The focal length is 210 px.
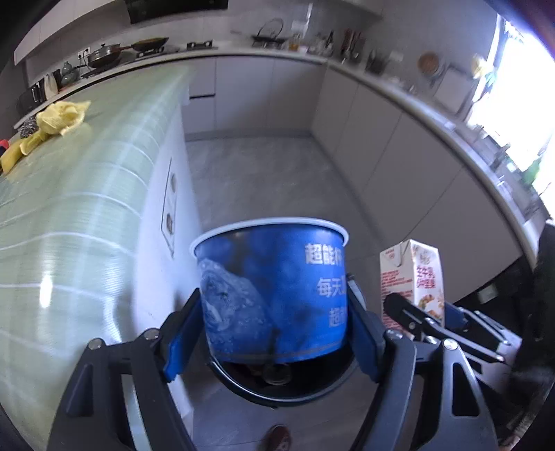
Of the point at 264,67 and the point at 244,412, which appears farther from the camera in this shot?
the point at 264,67

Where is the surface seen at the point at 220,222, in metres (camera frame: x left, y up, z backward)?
(0.284, 0.081, -1.170)

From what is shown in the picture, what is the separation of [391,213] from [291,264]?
119.1cm

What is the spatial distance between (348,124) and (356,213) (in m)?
0.624

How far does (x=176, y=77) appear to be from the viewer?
0.304 meters

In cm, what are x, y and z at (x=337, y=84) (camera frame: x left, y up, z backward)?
(-48.8, 111.4, -120.1)

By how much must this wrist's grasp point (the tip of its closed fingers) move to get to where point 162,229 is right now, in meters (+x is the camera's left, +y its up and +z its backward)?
(0.164, 0.045, -0.161)

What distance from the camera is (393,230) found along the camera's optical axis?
1.060 m

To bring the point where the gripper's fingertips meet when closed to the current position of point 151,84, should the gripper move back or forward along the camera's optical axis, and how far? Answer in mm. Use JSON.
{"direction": "forward", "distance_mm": 122}

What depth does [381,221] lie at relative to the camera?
1.147 metres

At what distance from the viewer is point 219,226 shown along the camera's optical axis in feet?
3.778

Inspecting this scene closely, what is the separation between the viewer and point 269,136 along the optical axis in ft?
5.780

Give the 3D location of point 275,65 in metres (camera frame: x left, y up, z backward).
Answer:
(-0.039, 1.272, -1.191)

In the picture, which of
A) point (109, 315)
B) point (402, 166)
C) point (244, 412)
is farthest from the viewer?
point (402, 166)

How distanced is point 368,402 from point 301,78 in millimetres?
2134

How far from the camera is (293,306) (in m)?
0.075

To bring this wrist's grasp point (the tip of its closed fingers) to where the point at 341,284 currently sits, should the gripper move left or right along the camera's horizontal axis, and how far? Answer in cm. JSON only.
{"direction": "right", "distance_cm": 3.2}

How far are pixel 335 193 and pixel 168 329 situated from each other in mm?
1470

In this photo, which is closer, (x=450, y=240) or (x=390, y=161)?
(x=450, y=240)

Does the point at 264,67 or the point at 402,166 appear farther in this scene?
the point at 264,67

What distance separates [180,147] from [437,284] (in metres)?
0.591

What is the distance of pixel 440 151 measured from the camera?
641mm

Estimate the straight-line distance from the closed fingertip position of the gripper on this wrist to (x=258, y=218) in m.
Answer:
1.097

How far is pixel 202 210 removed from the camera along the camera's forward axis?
3.947 ft

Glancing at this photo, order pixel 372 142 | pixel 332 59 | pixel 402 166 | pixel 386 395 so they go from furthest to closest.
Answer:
pixel 332 59 → pixel 372 142 → pixel 402 166 → pixel 386 395

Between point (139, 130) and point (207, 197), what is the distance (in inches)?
45.26

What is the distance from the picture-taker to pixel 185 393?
0.657 feet
